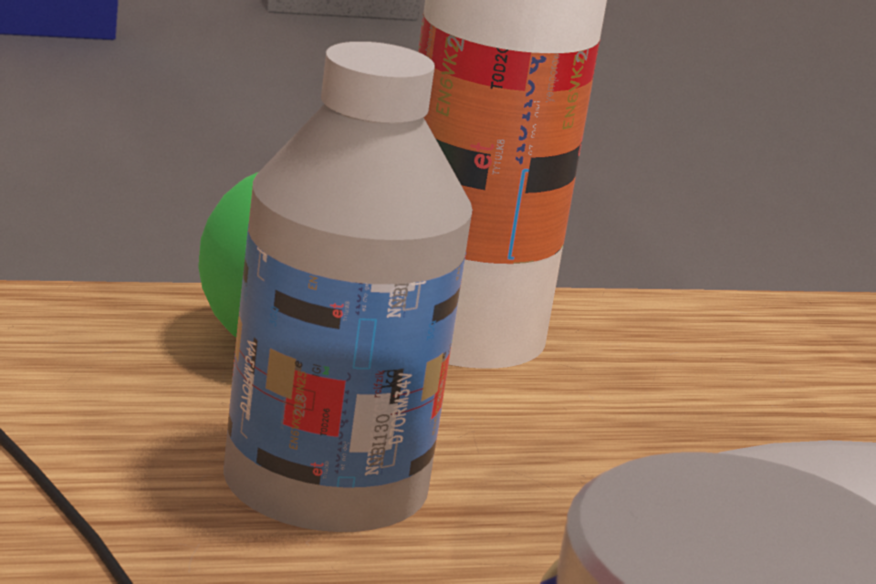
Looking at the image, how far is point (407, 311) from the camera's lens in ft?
1.70

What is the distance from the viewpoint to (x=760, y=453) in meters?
0.56

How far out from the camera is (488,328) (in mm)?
646

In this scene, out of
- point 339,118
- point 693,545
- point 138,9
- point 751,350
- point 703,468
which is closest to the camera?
point 693,545

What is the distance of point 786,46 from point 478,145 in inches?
121.11

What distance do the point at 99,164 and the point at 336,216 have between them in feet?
6.89

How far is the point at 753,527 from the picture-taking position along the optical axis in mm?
337

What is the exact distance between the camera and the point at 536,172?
2.053 feet

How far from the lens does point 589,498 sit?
338 millimetres

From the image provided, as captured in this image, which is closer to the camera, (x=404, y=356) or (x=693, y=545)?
(x=693, y=545)

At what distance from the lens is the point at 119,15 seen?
319.1 cm

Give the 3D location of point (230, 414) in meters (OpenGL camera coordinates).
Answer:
(-0.061, -0.036, -0.554)

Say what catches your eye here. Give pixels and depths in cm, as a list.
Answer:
- bottle (349,304): 51.2 cm

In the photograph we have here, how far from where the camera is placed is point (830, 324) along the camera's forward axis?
0.73m

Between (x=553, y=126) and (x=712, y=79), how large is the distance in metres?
2.76

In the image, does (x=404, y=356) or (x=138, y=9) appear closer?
(x=404, y=356)

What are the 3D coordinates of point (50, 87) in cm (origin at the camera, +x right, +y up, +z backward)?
(-58.1, 30.7, -281.4)

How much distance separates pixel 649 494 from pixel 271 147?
2.40 metres
